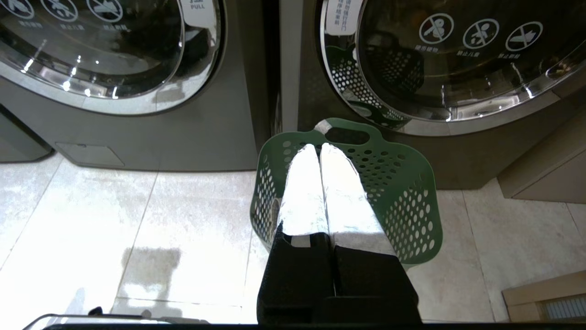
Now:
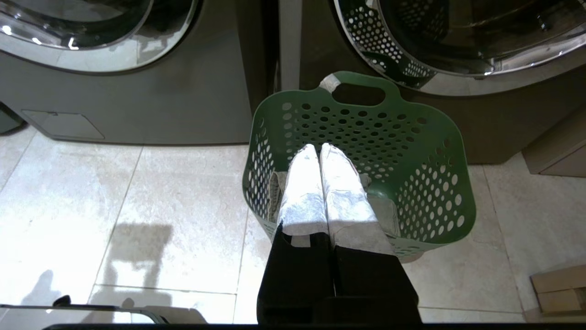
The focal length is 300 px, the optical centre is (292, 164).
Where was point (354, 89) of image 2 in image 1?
[343, 132]
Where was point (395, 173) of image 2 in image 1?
[382, 199]
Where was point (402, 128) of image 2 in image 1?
[386, 162]
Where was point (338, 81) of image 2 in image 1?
[329, 126]
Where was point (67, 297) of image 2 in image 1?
[99, 308]
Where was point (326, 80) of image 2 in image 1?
[319, 125]
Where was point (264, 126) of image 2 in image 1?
[267, 161]
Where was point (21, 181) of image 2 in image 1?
[50, 203]
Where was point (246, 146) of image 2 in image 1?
[251, 174]
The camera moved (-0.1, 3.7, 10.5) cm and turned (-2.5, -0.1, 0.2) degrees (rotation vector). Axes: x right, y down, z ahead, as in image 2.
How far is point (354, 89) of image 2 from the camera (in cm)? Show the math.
Match in image 1: (343, 132)
Lens distortion: small
With the camera's turn undone = (343, 132) rotated by (2.5, 0.1, -0.2) degrees = (344, 118)
Parallax in y = 118 - 89 = 29 px
Pixels from centre = 118 - 164 = -46 px
Depth = (focal length * move down - pixels from centre * move ahead) / parallax = (300 * 3.7 - (-46) * 10.5) / 29 = (1110 - (-483)) / 29 = 1593 / 29 = 54.9 cm
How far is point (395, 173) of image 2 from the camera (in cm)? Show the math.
Match in image 1: (382, 199)
Lens distortion: small
With the camera's turn undone = (382, 199) rotated by (2.5, 0.1, -0.2) degrees = (382, 185)
Parallax in x = 382 - 395 = -13 px
Pixels from centre = 382 - 292 = 90 px
Depth = (focal length * move right - pixels from centre * move ahead) / parallax = (300 * (-0.1) - 90 * 10.5) / (-13) = (-30 - 945) / (-13) = -975 / (-13) = 75.0 cm
